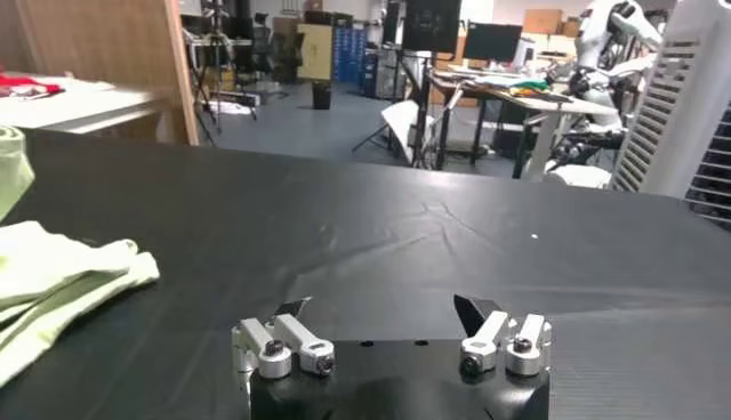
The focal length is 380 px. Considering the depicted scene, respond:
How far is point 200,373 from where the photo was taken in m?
0.233

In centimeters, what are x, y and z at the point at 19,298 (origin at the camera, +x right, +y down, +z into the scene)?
(-21.7, 5.1, 23.3)

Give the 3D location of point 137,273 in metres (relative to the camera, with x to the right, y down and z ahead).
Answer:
(-0.184, 0.046, 0.299)

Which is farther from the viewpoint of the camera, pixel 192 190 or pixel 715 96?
pixel 715 96

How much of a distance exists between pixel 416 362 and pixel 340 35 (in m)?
7.765

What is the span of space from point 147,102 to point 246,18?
20.246 feet

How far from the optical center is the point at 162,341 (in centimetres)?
25.3

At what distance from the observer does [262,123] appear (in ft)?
13.677

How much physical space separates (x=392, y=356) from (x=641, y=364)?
0.721 ft

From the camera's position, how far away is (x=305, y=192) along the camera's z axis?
49.0cm

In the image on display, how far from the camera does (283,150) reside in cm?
336.4

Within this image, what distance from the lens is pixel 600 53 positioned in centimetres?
227.9

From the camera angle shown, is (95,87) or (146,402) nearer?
(146,402)

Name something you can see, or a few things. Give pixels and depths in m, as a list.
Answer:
- shirt [57,280]: 0.247 m

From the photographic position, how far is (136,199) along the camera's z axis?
0.439 metres

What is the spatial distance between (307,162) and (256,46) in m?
6.351

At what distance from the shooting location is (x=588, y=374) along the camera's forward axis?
0.834 feet

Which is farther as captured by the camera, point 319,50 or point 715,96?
point 319,50
